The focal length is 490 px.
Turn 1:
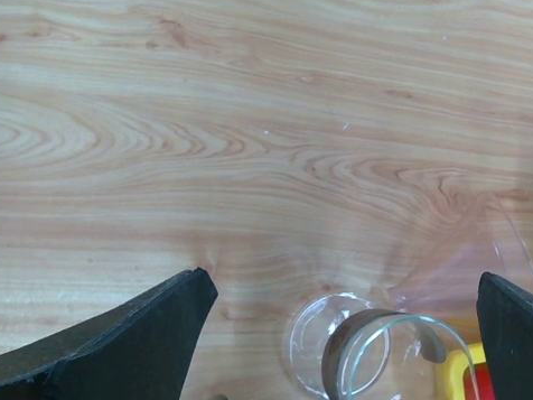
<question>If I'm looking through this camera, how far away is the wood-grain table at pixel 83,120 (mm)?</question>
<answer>361</answer>
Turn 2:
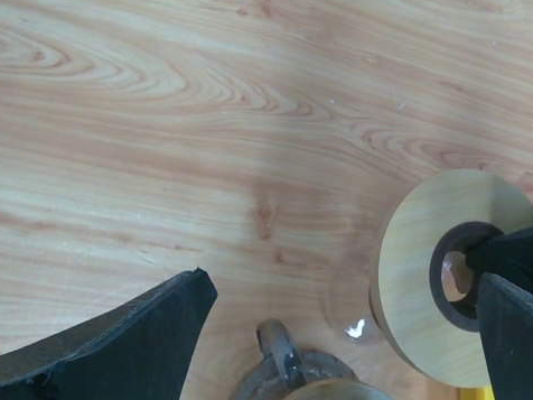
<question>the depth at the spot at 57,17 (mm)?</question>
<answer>391</answer>
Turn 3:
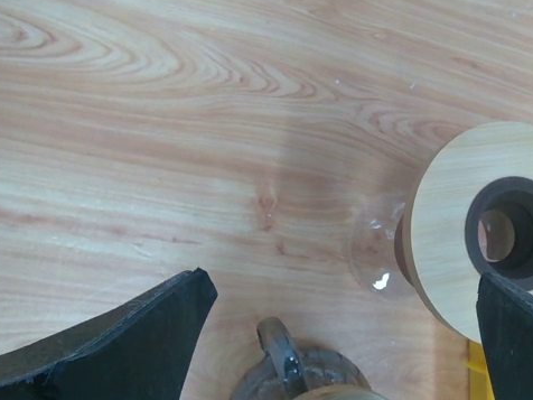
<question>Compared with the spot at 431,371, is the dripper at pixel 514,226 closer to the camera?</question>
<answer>Yep</answer>
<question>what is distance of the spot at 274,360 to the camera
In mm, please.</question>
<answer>273</answer>
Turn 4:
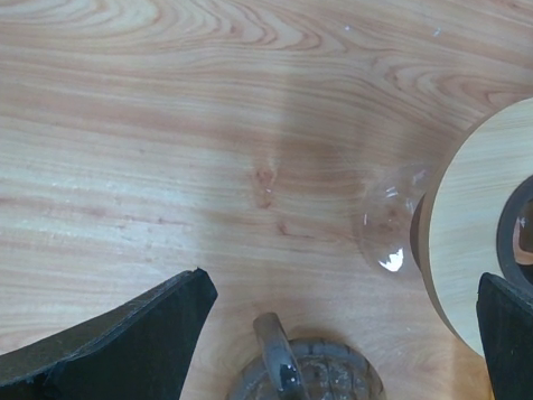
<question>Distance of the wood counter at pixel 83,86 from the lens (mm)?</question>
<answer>312</answer>
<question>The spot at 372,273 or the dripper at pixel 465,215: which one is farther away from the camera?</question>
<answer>spot at 372,273</answer>
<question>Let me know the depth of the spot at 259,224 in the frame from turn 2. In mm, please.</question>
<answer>386</answer>
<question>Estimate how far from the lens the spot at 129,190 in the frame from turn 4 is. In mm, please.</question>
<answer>315</answer>
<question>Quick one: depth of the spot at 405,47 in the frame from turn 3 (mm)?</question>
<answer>396</answer>
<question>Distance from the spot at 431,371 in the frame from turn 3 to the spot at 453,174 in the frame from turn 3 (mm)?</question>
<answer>206</answer>
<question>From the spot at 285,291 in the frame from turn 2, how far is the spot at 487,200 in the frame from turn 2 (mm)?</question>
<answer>178</answer>
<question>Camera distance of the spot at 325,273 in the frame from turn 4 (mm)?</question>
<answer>326</answer>
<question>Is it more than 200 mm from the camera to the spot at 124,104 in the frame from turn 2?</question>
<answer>Yep</answer>
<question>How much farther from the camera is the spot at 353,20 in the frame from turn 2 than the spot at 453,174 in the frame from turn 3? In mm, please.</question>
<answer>195</answer>
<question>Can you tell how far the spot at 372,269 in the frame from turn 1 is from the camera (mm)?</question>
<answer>377</answer>
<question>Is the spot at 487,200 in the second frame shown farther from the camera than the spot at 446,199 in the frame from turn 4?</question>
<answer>Yep</answer>
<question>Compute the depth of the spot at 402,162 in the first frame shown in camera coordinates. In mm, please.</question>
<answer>392</answer>
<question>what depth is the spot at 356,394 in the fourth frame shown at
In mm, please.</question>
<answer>265</answer>
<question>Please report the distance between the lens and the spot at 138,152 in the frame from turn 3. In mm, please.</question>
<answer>361</answer>
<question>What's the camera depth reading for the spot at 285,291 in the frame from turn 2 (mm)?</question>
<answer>380</answer>
